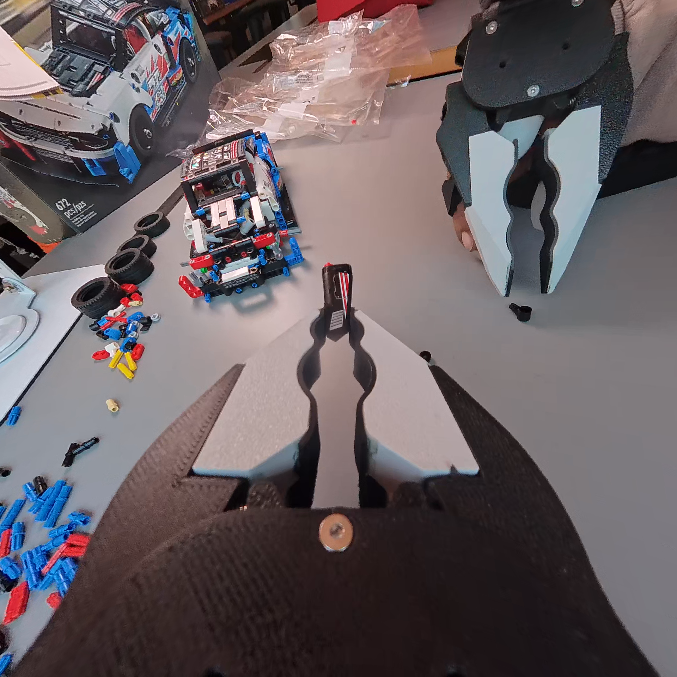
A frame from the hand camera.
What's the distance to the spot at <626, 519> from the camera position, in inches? 5.0 in
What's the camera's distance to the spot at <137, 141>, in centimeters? 45.7 cm
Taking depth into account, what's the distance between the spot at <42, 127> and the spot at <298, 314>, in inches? 17.8 in
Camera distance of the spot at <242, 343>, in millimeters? 239 mm
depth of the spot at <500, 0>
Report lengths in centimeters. 15.5 cm
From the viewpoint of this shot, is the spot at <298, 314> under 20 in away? yep
